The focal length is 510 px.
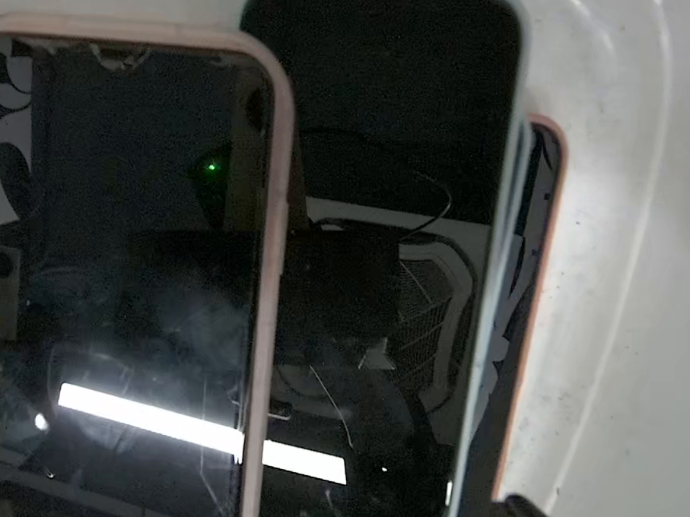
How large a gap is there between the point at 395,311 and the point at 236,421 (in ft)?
0.169

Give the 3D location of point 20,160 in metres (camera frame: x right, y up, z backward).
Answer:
(-0.080, 0.022, -0.113)

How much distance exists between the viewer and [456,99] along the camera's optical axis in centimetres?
13.5

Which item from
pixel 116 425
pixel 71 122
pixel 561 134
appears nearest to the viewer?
pixel 71 122

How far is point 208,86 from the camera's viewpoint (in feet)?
0.381

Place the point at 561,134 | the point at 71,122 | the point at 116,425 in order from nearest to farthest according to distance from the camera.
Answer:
the point at 71,122 → the point at 116,425 → the point at 561,134

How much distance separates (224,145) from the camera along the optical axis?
0.393 ft

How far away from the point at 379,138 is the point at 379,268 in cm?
3.3

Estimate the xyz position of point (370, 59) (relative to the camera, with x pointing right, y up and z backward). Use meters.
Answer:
(0.005, 0.047, -0.128)

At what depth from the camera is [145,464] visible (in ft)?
0.454

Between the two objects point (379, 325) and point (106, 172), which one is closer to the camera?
point (106, 172)

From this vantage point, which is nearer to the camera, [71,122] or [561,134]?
[71,122]

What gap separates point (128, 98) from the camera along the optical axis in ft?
0.375

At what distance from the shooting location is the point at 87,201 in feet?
0.390

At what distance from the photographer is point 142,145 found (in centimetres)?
11.8

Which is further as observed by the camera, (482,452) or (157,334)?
(482,452)

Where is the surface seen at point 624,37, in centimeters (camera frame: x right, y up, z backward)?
(8.2, 6.3, -16.6)

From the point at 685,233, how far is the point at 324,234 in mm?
118

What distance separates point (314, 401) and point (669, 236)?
124 millimetres

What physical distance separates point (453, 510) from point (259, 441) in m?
0.069

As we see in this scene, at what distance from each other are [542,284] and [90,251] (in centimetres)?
14.0

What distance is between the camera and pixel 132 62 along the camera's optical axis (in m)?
0.112

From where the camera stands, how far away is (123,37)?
108 mm
